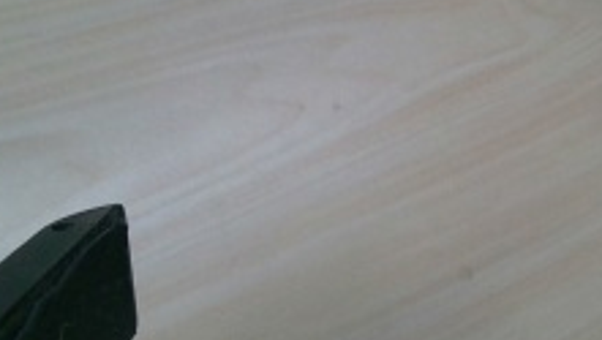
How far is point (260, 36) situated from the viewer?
0.237 meters

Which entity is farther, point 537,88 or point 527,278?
point 537,88

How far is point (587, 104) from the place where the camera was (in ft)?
0.899

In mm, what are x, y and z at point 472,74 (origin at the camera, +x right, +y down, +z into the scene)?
(76, -42, 260)

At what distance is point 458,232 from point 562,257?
51 millimetres

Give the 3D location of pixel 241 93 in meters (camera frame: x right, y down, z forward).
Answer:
(-0.023, -0.029, 0.229)

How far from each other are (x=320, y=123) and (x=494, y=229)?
8.6cm

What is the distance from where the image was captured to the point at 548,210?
0.255m

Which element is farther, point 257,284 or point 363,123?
point 363,123

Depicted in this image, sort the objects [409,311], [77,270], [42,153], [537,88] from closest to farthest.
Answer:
1. [77,270]
2. [42,153]
3. [409,311]
4. [537,88]

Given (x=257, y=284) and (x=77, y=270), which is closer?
(x=77, y=270)

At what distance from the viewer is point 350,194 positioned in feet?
0.760

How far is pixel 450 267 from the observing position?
0.237 meters

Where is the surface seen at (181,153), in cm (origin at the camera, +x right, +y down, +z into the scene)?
(-4.4, -0.6, 21.8)

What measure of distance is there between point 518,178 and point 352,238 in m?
0.083

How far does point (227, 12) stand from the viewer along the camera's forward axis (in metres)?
0.236

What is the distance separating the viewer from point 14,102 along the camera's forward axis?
20.7 cm

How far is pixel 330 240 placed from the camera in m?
0.225

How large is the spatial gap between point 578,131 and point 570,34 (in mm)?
49

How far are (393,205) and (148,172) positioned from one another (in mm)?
95

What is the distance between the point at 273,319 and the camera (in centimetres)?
21.3

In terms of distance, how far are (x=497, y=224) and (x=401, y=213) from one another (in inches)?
1.74

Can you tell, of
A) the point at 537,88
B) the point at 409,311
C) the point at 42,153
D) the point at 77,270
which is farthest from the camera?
the point at 537,88
